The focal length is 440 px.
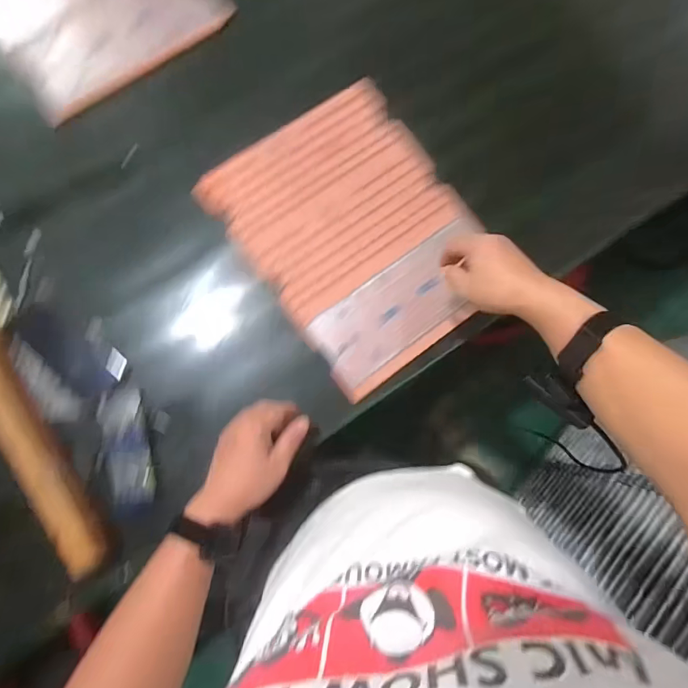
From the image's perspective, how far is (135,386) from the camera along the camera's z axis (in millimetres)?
571

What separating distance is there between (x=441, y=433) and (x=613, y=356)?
3.142 feet

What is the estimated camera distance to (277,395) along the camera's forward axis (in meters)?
0.586

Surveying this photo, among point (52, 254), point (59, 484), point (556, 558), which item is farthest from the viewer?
point (52, 254)

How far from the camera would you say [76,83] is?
63.6cm

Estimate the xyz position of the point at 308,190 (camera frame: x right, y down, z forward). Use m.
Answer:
(-0.050, -0.219, 0.626)

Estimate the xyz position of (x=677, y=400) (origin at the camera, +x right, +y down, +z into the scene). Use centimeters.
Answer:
(22.9, 3.9, 30.3)

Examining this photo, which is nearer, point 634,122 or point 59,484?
point 59,484

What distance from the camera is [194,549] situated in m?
0.384

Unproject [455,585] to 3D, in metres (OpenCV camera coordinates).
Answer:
(0.072, 0.155, 0.285)

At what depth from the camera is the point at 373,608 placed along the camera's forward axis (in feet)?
0.889

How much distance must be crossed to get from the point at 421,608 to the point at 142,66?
74.8 cm

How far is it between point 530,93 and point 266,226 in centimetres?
80.3

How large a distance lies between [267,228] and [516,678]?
55.1cm

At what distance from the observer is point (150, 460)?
0.553m

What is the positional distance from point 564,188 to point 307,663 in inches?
43.37

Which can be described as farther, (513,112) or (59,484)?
(513,112)

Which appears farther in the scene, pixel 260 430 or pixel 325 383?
pixel 325 383

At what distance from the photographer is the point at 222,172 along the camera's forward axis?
0.624 m

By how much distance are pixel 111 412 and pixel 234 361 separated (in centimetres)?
16.4

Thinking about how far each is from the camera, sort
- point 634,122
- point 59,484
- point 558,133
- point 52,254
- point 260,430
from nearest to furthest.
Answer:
point 260,430
point 59,484
point 52,254
point 634,122
point 558,133

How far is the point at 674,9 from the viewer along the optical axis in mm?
814

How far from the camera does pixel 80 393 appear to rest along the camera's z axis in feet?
1.865
